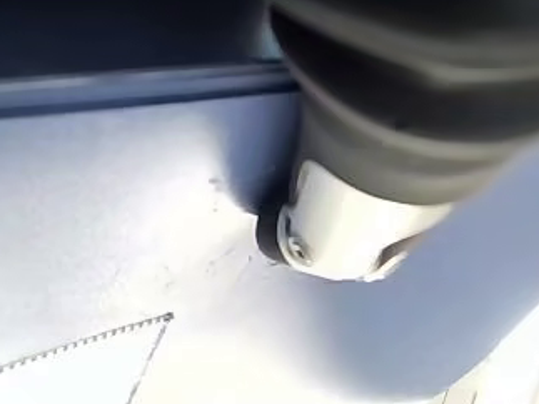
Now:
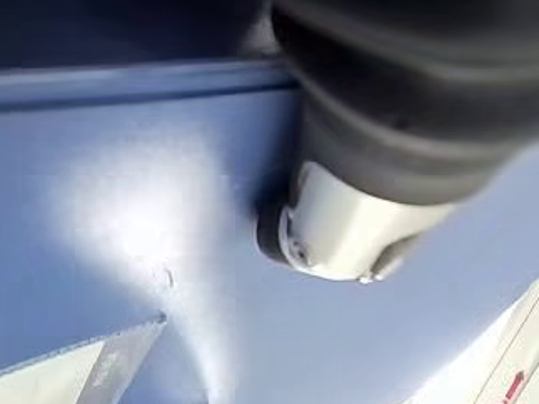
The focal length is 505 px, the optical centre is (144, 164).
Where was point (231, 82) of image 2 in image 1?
moved
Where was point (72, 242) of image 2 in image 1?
moved
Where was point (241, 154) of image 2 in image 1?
moved
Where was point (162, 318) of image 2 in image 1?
moved
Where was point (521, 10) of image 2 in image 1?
on the gripper
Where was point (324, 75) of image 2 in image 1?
on the gripper
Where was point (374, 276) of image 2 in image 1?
on the gripper
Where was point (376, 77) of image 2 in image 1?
on the gripper
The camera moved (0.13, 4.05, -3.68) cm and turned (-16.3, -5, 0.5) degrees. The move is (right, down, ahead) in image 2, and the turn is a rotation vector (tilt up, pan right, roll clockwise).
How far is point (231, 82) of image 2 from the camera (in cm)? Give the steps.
In image 1: it moved, so can't triangulate
Depth by eye ≈ 7.3 cm
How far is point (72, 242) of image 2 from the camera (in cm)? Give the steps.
In image 1: it moved, so can't triangulate
Depth by eye ≈ 8.3 cm
